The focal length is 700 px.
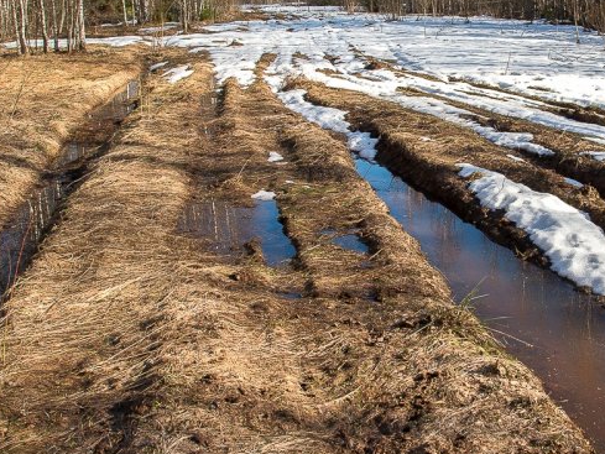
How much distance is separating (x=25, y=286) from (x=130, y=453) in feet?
7.73

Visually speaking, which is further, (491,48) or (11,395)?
(491,48)

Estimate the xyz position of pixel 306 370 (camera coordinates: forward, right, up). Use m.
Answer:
(4.05, 0.04, -0.79)

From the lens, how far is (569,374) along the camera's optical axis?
4.16 metres

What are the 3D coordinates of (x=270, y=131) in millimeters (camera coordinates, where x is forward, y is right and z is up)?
(11012, -470, 1484)

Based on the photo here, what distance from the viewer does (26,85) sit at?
602 inches

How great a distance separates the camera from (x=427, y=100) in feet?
42.9

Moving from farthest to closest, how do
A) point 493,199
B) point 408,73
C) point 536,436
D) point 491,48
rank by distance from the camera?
point 491,48
point 408,73
point 493,199
point 536,436

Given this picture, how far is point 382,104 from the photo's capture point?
13.0 meters

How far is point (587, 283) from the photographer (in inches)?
209

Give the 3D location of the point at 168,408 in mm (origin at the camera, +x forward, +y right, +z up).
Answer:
(3623, -624, -869)

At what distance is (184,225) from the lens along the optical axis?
6.92m

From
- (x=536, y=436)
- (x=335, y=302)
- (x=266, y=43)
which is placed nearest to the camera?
(x=536, y=436)

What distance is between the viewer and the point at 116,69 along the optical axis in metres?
19.1

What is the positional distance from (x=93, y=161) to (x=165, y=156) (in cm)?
92

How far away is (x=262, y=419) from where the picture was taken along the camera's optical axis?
3.56 metres

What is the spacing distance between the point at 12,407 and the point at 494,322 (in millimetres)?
2965

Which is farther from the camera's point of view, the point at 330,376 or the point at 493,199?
the point at 493,199

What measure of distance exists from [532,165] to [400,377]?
5077mm

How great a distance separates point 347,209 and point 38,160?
471 cm

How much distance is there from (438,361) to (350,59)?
17.8m

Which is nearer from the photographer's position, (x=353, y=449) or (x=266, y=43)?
(x=353, y=449)

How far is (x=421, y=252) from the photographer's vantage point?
6.14m
